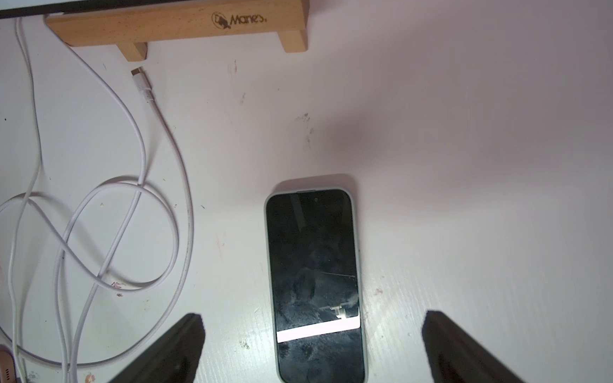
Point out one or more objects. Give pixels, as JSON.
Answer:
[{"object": "charging cable", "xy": [191, 223]}]

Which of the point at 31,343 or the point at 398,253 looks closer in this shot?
the point at 398,253

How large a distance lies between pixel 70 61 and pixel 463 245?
0.402m

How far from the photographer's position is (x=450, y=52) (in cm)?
18.0

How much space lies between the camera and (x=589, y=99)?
0.163 metres

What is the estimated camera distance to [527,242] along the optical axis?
169 mm

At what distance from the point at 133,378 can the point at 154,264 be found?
0.626 feet

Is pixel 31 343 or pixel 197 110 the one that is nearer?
pixel 197 110

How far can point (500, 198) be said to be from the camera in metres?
0.173

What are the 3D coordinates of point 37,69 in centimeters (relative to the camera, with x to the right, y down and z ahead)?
(-28.4, -12.0, 25.5)

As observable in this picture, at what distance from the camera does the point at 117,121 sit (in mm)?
236

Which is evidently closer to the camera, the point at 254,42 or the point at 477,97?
the point at 477,97

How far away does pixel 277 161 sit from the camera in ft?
0.674

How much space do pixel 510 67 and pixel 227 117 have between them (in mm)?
225

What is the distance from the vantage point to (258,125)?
209 mm

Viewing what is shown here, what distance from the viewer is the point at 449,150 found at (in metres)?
0.180

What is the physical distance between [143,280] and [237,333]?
0.104 m

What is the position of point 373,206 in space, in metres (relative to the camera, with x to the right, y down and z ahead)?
(0.054, 0.011, 0.190)
